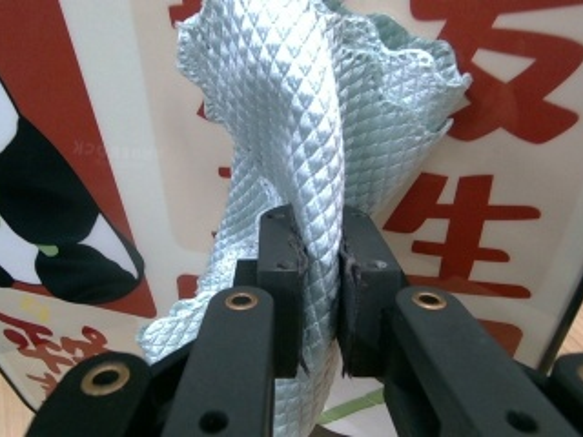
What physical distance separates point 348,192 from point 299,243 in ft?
0.064

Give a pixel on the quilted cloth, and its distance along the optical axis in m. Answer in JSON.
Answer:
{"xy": [305, 110], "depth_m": 0.076}

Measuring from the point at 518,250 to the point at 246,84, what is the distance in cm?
8.8

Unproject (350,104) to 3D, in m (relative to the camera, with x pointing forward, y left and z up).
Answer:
(0.082, -0.012, 0.024)

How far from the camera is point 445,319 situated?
0.214 ft

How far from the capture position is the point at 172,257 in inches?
5.94

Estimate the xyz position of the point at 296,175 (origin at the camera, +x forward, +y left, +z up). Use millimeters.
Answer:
(82, -1, 9)

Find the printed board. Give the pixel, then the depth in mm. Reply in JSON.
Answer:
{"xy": [31, 137], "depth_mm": 136}

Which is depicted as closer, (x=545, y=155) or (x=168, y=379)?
(x=168, y=379)

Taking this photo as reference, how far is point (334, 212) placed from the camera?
82mm

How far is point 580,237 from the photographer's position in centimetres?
10.6

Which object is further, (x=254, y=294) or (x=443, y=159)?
(x=443, y=159)

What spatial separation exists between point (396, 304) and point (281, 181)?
0.038 m

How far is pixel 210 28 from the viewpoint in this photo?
77mm

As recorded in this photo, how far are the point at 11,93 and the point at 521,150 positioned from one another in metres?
0.154

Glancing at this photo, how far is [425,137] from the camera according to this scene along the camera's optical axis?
0.264ft

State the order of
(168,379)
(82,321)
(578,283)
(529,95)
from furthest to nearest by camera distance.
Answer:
(82,321) > (578,283) > (529,95) > (168,379)

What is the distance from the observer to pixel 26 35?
11.4 centimetres

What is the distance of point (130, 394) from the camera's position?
0.052 m
